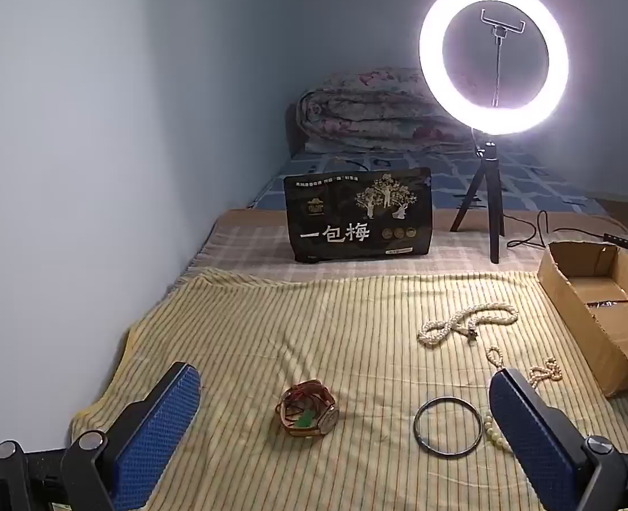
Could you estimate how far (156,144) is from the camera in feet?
1.669

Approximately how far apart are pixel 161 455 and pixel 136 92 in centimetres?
52.3

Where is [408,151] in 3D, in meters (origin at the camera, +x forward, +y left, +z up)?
(1.263, -0.355, 0.399)

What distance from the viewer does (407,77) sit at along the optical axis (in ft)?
3.759

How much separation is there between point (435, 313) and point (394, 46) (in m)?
1.474

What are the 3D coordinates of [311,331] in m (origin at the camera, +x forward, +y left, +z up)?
(0.437, 0.004, -0.096)

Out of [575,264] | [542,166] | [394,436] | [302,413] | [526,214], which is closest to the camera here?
[394,436]

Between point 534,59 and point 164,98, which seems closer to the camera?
point 534,59

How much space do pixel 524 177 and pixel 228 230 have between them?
94.5 cm

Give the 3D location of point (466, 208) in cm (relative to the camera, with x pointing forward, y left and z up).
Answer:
(61.6, -28.7, 9.1)

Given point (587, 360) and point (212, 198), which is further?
point (212, 198)

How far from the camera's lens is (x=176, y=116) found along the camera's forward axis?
55.5 centimetres

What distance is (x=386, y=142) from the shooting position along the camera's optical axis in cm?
126.1

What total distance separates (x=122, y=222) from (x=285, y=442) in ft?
1.177

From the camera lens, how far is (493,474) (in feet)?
0.783

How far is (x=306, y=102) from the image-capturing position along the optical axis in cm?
120.6

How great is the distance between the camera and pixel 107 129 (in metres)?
0.390

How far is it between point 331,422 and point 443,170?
953 mm

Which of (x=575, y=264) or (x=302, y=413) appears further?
(x=575, y=264)

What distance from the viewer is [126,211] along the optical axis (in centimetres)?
44.7

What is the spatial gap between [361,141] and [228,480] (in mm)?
1213

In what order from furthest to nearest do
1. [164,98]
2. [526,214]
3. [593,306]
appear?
[526,214] → [164,98] → [593,306]

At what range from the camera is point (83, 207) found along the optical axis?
362mm
